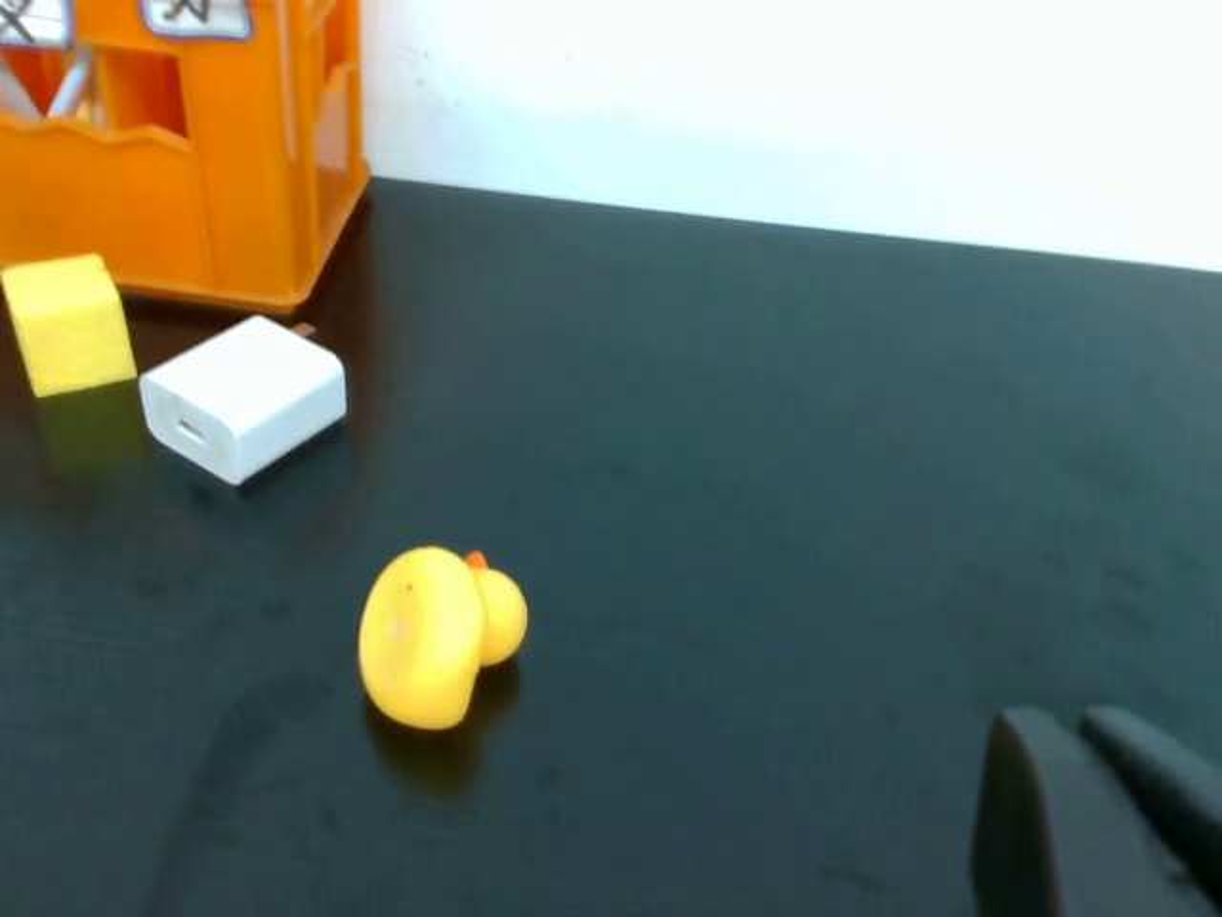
Looking at the yellow duck, how wide is it? (Unit: inches) No need to be exact.
Answer: 2 in
From this vantage point, how far off is the yellow duck?
(A) 52 in (B) 13 in (C) 6 in (D) 26 in
Answer: (B) 13 in
